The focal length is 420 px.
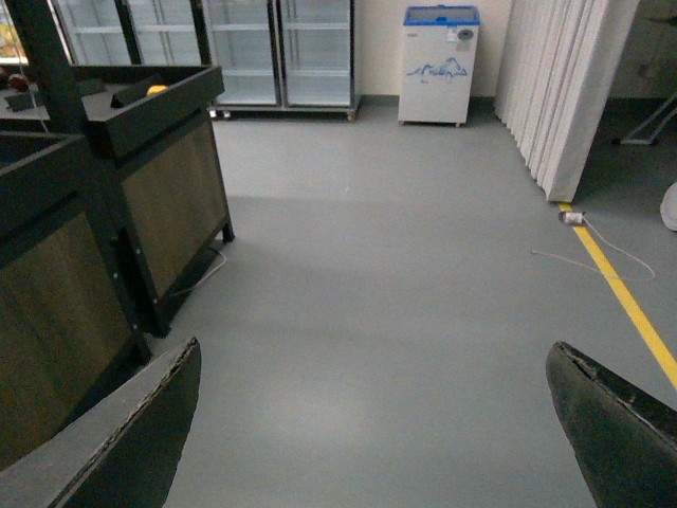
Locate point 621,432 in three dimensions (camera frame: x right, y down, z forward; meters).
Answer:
(0.052, 0.032, 0.077)

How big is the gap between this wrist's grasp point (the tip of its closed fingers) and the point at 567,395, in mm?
44

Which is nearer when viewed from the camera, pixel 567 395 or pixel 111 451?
pixel 111 451

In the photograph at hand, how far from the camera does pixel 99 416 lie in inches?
2.83

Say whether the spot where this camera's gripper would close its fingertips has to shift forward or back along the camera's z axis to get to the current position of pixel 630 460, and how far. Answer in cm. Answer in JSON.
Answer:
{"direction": "back", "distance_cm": 2.5}

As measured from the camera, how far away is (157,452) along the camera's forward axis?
80mm

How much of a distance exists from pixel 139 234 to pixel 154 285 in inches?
6.53

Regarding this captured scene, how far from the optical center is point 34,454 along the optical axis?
0.063 m

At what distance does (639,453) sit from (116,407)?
9.2 cm

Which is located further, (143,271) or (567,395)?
(143,271)

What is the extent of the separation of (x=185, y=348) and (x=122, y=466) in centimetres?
2.7

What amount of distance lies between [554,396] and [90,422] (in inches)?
3.80

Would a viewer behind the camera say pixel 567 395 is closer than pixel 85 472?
No

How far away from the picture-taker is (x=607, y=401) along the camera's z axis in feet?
0.262

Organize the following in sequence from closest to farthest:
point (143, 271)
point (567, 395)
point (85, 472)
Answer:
1. point (85, 472)
2. point (567, 395)
3. point (143, 271)

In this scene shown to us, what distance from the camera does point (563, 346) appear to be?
94 mm

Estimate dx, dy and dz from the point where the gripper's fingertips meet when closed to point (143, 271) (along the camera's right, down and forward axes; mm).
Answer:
(-571, 14, 1107)

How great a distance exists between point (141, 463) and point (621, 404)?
3.48 inches

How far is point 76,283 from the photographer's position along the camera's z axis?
0.996 meters

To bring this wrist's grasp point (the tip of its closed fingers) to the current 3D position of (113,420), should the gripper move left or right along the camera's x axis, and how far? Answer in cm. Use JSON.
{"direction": "left", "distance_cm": 4.6}

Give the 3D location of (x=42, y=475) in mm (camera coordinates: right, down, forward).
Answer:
(-43, 31, 60)

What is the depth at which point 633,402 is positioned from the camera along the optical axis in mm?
76

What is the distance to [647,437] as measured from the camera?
72 mm

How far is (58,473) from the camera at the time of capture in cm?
6.0

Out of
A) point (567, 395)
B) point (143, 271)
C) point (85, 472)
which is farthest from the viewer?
point (143, 271)

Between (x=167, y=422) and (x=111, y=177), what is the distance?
46.45 inches

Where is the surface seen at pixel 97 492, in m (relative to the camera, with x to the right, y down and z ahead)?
(-0.037, 0.036, 0.064)
